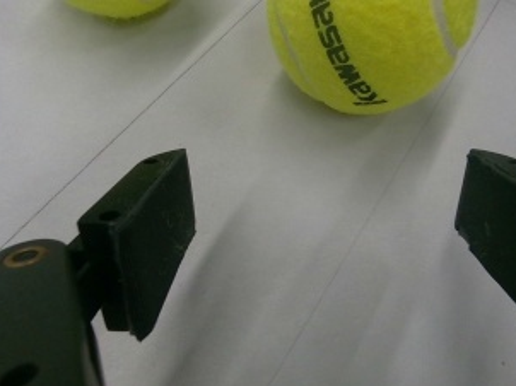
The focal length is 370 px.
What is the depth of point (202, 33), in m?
0.158
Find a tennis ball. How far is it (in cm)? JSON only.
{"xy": [366, 52], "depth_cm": 10.2}
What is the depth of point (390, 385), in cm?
10.5
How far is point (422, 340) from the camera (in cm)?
11.1
